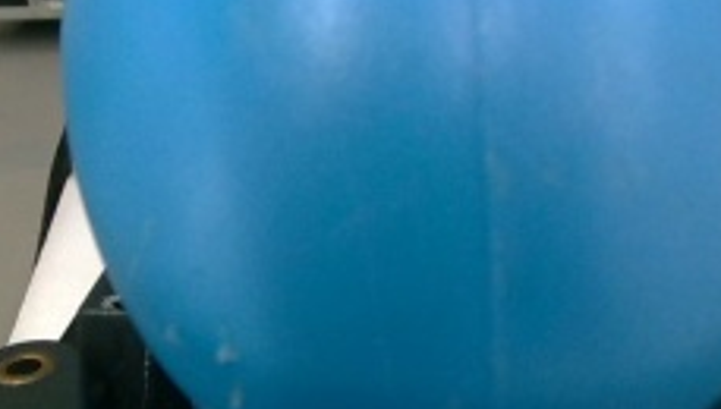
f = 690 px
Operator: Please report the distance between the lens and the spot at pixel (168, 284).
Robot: ~2.0 inches
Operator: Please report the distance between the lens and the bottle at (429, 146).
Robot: ~1.8 inches
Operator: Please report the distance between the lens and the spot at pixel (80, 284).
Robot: ~11.3 inches
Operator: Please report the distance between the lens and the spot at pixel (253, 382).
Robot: ~2.0 inches
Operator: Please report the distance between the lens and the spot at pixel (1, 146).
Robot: ~58.3 inches
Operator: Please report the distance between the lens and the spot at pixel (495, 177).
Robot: ~1.8 inches
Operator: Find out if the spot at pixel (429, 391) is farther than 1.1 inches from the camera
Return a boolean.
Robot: true
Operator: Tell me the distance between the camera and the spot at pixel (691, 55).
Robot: ~2.0 inches
